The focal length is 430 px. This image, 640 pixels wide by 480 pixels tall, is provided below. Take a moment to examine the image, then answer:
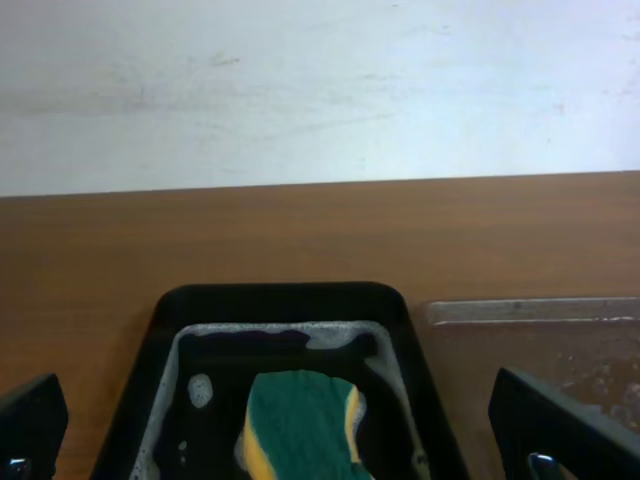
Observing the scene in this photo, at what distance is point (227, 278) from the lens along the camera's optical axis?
16.80 inches

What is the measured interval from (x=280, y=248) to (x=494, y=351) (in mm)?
234

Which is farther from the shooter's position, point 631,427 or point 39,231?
point 39,231

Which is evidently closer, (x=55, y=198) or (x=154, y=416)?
(x=154, y=416)

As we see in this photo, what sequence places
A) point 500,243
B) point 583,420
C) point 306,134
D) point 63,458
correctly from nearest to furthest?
point 583,420 < point 63,458 < point 500,243 < point 306,134

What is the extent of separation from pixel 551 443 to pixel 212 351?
288 mm

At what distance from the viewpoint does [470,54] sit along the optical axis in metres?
0.572

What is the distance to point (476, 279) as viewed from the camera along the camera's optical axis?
1.422 ft

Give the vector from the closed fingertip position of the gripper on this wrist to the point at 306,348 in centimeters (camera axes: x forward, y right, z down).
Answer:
(24.4, -0.2, 5.1)

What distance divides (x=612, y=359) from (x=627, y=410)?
0.159ft

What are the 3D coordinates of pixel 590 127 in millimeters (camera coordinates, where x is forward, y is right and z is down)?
(643, 379, -159)

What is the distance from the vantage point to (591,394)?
31.1 centimetres

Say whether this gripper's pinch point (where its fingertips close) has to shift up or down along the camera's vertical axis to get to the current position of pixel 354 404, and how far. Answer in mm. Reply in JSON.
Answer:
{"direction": "down", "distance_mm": 64}

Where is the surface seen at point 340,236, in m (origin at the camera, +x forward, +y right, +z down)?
(0.500, 0.022, -0.004)

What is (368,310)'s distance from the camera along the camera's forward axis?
0.354 m

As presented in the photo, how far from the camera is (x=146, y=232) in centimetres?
50.4

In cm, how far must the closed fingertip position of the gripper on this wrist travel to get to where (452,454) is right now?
18.6

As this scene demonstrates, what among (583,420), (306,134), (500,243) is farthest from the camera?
(306,134)

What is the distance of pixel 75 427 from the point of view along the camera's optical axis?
0.273 m

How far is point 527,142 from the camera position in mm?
643

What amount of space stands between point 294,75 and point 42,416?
537mm

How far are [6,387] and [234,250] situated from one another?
243mm

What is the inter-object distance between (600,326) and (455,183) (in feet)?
1.012

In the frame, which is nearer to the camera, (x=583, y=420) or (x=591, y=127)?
(x=583, y=420)

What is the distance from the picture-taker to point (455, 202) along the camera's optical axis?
0.586 m

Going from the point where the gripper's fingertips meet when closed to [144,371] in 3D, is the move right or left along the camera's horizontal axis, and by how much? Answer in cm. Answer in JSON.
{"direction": "left", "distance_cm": 10.8}

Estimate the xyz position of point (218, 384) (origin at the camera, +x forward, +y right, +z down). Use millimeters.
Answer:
(305, -74, 104)
